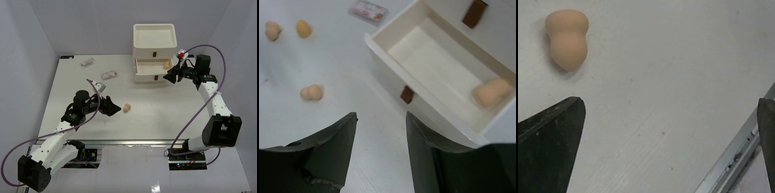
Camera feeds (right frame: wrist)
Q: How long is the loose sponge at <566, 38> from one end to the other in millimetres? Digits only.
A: 56
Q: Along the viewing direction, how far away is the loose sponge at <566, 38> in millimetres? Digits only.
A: 293
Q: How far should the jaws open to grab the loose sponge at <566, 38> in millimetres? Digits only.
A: 33
